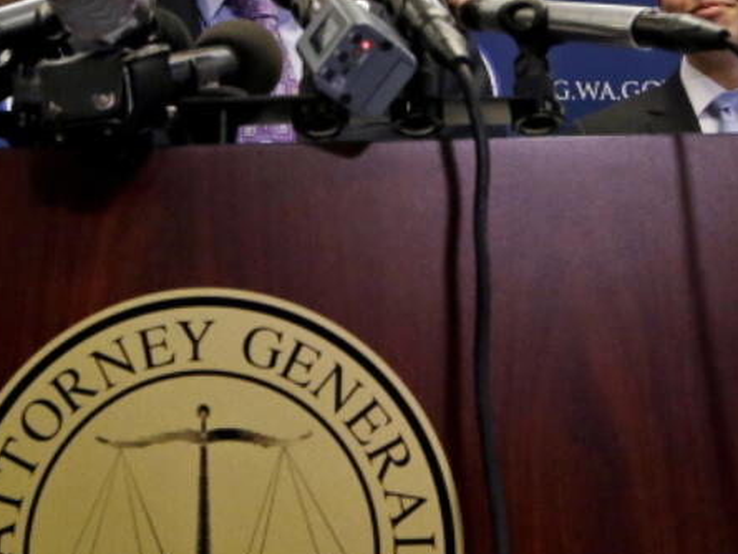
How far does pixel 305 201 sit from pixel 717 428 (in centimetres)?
29

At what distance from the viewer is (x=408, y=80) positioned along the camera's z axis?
0.75 meters

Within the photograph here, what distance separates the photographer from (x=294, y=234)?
740 millimetres

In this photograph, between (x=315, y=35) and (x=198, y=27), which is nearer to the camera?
(x=315, y=35)

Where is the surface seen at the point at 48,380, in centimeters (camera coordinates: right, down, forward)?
(-20, 6, 70)

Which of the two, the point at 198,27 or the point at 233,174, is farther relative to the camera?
the point at 198,27

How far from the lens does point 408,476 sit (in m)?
0.71

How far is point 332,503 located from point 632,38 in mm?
374

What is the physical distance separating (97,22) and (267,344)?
23 centimetres

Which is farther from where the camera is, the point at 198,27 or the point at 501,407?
the point at 198,27

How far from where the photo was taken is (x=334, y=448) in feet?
2.33

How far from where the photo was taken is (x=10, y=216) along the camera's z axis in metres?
0.72

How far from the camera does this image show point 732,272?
2.55 ft

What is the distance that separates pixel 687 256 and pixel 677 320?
44 millimetres

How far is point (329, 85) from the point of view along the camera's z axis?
0.74 metres

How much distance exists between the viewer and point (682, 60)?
242cm

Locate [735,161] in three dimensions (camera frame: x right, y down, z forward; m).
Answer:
(0.23, -0.08, 0.79)

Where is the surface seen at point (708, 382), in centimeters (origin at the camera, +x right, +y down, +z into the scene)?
(21, 6, 76)

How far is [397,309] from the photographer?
0.74 meters

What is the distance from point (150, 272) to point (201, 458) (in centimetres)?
12

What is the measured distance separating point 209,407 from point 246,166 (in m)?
0.16
